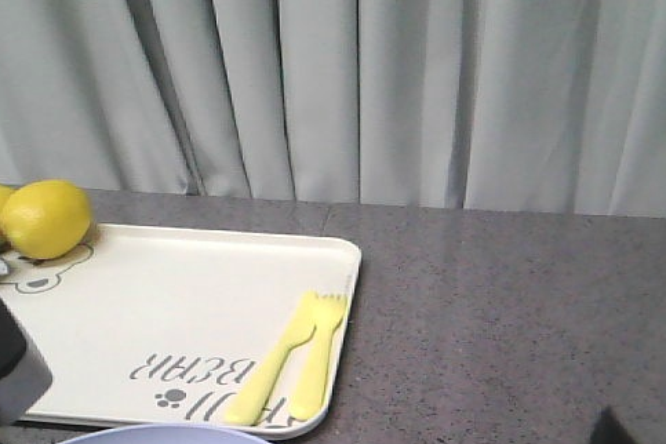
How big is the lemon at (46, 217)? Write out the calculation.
True span ~ 7.5 cm
Edge pixels: (7, 238), (88, 197)
Span in the image = sqrt((88 - 7)**2 + (238 - 197)**2) = 91 px
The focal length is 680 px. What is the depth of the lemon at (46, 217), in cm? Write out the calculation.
Depth = focal length * true span / span in the image = 680 * 7.5 / 91 = 56.0 cm
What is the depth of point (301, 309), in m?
0.537
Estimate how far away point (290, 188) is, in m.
0.733
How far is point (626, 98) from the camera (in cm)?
64.3
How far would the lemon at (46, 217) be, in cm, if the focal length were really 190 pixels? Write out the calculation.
Depth = focal length * true span / span in the image = 190 * 7.5 / 91 = 15.7 cm
